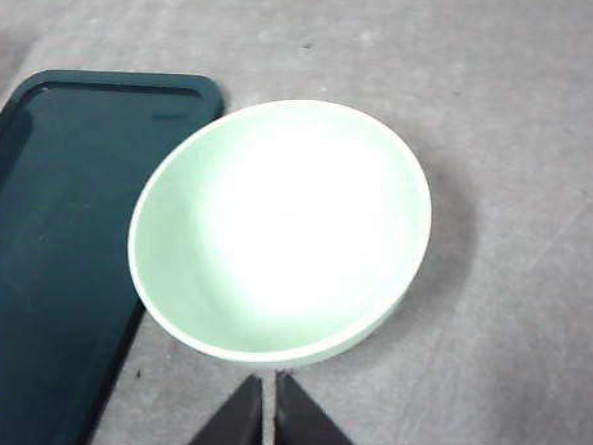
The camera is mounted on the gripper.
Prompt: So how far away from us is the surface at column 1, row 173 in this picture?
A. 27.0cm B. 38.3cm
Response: B

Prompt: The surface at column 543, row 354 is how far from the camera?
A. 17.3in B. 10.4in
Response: B

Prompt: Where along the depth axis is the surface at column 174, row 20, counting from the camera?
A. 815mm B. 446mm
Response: B

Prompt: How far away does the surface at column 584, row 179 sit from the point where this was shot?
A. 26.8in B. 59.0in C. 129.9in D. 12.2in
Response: D

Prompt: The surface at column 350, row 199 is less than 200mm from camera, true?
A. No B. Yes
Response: A

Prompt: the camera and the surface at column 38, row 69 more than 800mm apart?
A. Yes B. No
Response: B

